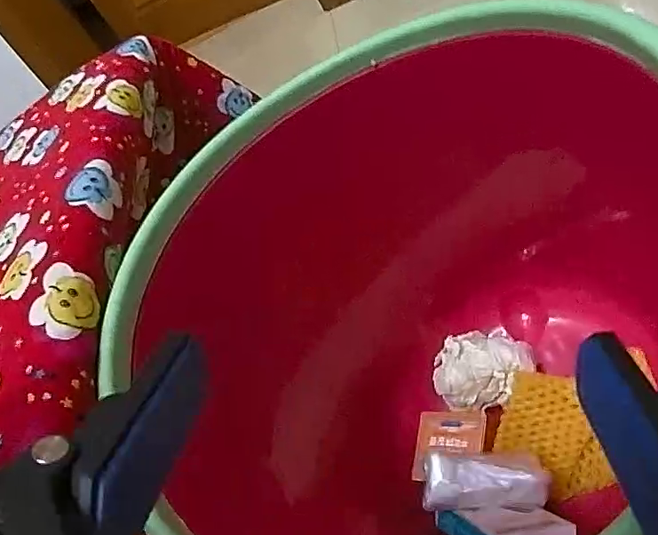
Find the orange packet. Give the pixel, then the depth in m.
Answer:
x=450, y=439, 0.34 meters
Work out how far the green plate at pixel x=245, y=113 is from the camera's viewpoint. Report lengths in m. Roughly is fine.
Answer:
Green plate not found
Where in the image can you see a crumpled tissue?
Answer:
x=477, y=363
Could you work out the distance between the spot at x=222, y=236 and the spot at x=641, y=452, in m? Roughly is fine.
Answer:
0.22
